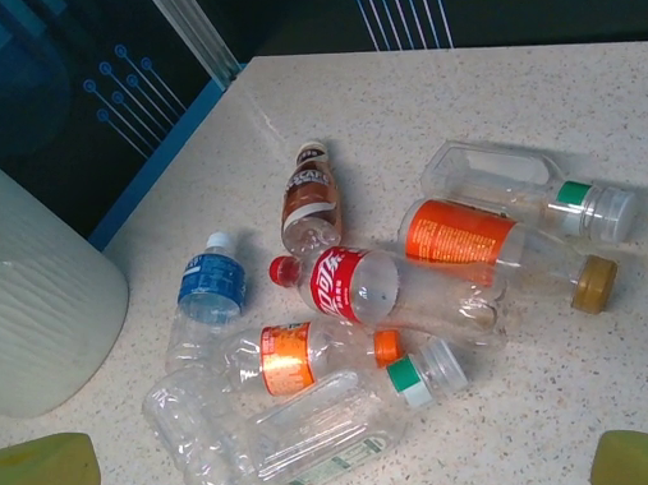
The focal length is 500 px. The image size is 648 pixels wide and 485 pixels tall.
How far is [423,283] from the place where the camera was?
14.80 inches

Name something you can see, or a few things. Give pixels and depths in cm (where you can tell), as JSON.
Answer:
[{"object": "bin", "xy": [14, 305], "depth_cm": 48.1}, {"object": "green neck band", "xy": [404, 375]}]

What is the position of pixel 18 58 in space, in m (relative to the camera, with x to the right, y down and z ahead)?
(-0.399, -0.240, 0.671)

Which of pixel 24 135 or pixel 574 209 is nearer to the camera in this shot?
pixel 574 209

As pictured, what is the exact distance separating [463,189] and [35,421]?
1.753 feet

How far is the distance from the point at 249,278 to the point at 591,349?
0.34 meters

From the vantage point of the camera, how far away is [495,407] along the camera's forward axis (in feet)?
1.15

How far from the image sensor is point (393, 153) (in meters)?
0.56

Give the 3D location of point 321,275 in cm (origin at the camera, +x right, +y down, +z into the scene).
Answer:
(-0.2, 2.7, 41.5)

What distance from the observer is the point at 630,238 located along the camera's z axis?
0.38 metres

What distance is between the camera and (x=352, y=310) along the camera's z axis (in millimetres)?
396

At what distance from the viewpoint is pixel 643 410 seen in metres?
0.31

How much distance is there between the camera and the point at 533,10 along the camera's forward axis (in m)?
0.53

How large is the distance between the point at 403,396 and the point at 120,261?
478 millimetres

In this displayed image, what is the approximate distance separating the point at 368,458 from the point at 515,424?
0.11 metres

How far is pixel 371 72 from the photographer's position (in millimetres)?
667

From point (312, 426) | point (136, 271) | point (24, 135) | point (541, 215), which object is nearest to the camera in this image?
point (312, 426)

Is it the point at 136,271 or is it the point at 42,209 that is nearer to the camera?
the point at 42,209
